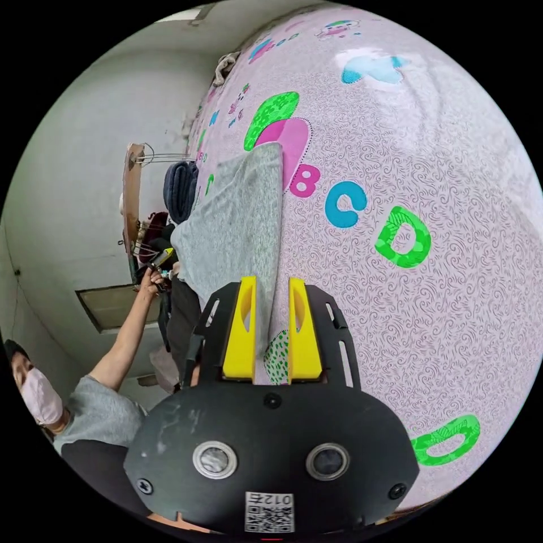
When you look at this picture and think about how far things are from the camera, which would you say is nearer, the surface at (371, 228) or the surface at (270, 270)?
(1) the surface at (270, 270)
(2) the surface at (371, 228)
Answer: 2
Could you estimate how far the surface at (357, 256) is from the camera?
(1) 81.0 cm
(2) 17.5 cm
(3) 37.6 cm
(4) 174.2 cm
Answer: 2
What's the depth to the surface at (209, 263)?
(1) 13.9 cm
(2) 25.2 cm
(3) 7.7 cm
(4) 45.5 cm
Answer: 4
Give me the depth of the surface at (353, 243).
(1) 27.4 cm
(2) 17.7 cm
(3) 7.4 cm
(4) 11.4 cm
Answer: 2
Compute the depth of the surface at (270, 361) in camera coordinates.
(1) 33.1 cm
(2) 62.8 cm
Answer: 1
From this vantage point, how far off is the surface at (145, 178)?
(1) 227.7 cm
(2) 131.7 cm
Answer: 2
